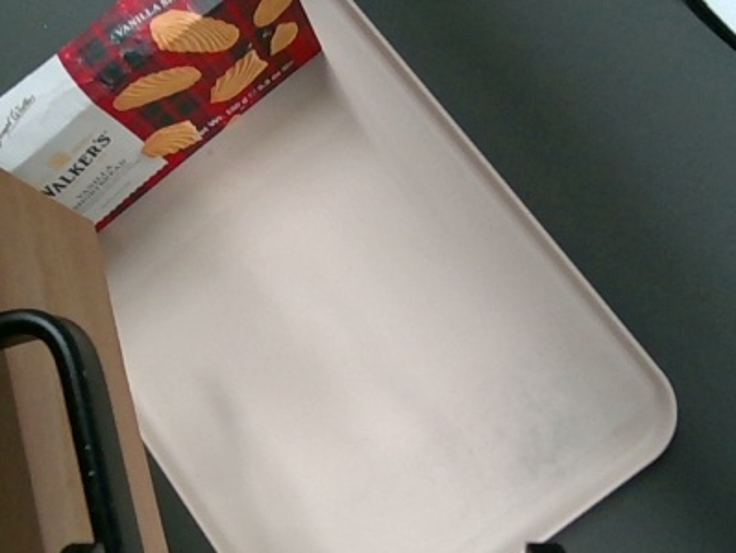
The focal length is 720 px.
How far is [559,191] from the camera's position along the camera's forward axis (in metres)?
0.430

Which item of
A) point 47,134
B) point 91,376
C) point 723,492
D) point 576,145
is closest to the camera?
point 91,376

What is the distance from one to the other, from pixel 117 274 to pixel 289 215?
0.118 metres

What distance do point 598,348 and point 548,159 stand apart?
0.116m

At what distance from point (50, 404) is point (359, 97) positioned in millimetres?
300

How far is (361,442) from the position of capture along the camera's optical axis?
421mm

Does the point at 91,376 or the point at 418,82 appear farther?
the point at 418,82

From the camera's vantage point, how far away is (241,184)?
0.455 m

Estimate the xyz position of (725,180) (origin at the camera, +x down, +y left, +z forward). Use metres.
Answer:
(-0.056, -0.208, 0.419)

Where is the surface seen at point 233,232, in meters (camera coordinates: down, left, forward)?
(-0.028, 0.085, 0.451)

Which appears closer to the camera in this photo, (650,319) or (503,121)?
(650,319)

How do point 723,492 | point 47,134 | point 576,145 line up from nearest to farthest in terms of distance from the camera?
1. point 47,134
2. point 723,492
3. point 576,145

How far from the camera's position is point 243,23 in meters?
0.386

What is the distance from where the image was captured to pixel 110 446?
18.1 cm

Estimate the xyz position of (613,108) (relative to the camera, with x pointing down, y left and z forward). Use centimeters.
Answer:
(-10.1, -14.7, 43.4)

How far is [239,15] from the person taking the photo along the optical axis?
1.241ft

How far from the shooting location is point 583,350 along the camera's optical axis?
0.413m

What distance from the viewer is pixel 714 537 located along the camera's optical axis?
39.0 cm

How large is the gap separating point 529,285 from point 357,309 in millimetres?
103

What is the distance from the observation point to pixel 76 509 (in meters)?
0.206

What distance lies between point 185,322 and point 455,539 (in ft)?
0.688

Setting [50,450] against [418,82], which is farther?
[418,82]

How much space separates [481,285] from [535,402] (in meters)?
0.075
